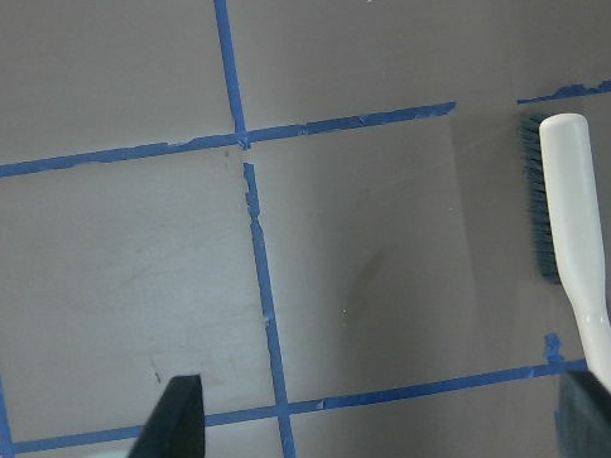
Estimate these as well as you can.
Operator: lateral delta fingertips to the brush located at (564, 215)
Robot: 6.5 in right
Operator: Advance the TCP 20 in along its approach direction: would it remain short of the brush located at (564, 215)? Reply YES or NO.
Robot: NO
